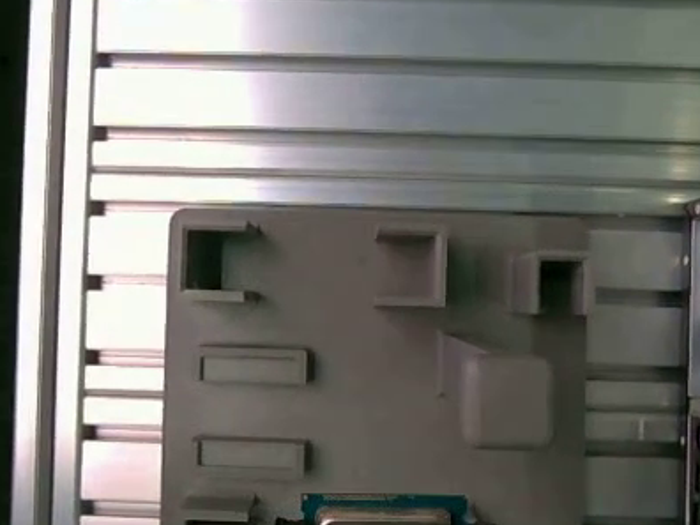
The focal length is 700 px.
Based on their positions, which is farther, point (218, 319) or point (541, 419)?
point (218, 319)

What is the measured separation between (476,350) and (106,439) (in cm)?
21.9

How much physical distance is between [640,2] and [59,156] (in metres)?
0.324

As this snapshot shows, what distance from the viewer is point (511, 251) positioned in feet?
1.196

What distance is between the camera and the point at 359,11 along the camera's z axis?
14.85 inches

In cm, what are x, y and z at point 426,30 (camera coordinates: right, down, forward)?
(4.1, -12.4, 37.6)

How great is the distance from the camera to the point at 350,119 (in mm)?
375

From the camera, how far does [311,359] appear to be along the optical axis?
36.2cm

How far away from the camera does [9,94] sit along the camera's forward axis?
1241mm

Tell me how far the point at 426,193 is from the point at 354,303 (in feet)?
0.229

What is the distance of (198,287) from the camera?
0.335 m

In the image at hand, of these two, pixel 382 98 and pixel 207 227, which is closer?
pixel 207 227

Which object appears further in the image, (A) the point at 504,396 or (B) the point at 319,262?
(B) the point at 319,262

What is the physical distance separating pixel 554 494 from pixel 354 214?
0.178 m

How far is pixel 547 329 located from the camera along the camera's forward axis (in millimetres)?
362

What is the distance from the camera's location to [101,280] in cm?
37.7

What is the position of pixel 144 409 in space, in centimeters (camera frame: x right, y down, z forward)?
(-11.0, 7.8, 37.0)

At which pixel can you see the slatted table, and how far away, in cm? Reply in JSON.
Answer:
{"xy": [490, 75], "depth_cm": 37.5}

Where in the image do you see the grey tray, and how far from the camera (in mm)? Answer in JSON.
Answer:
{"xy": [366, 375], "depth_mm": 361}
